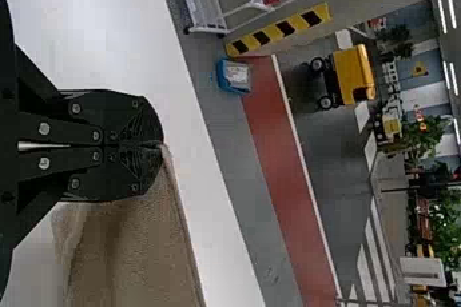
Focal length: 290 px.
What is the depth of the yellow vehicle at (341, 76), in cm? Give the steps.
Real size ≈ 70.4 cm
Edge pixels: (336, 53), (349, 105)
Apparent size = √((349 - 336)² + (105 - 53)²) = 54 px
Depth = focal length · real size / apparent size = 290 · 70.4 / 54 = 378.1 cm
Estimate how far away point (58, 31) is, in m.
0.355
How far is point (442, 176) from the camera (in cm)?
615.8
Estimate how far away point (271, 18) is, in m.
1.959
